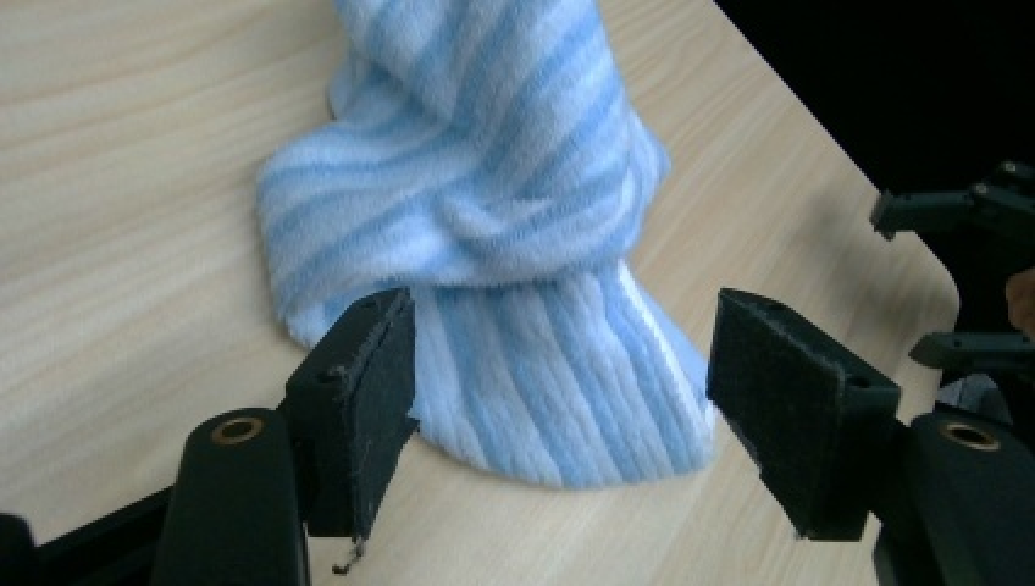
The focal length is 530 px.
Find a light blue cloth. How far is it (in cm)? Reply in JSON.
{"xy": [465, 194], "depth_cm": 16.7}
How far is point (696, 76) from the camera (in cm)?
34.0
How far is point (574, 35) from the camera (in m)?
0.149
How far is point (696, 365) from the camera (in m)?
0.232
